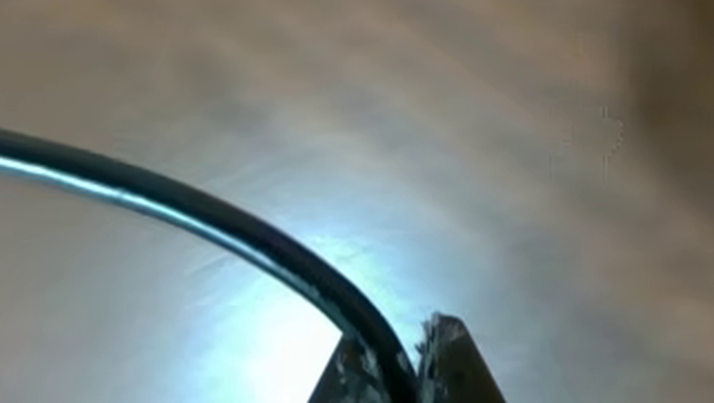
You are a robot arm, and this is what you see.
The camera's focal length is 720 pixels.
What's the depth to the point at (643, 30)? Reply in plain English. It's about 15.3 centimeters away.
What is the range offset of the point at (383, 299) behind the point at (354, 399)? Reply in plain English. Close to 10.5 centimeters.
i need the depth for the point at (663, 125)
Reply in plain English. About 15.5 centimeters.
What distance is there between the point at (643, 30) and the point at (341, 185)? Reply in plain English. Roughly 8.0 centimeters in a straight line.
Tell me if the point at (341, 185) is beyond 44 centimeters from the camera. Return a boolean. False
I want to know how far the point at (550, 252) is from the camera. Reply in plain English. About 16.8 centimeters.
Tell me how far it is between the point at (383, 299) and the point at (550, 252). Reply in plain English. Just about 4.3 centimeters.
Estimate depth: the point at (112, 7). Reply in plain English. I'd estimate 19.3 centimeters.
